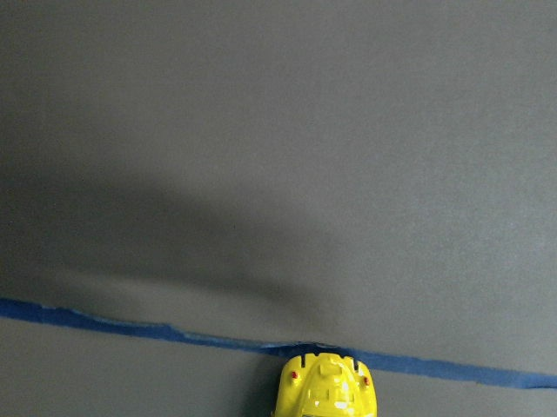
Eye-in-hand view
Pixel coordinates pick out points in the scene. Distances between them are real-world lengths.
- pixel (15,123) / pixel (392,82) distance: 6.3 inches.
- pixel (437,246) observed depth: 7.3 inches.
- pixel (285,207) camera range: 7.0 inches.
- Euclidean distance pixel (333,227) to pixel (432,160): 2.1 inches.
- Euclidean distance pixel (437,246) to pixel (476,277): 1.0 inches.
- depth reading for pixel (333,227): 7.2 inches.
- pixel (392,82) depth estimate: 6.7 inches.
